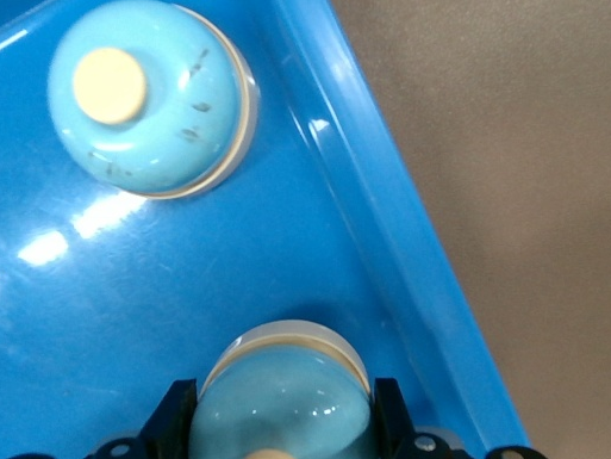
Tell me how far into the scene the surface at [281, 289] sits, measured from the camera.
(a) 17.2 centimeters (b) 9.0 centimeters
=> (a)
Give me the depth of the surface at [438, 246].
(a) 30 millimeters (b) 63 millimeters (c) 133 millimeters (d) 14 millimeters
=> (c)
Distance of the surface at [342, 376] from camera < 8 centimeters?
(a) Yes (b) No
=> (b)
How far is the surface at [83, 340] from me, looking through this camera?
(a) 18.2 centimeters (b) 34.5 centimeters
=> (a)
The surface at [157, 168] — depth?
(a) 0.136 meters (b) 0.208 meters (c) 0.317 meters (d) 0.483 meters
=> (a)
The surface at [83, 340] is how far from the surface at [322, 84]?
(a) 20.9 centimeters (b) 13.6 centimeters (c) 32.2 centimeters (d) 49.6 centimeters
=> (b)
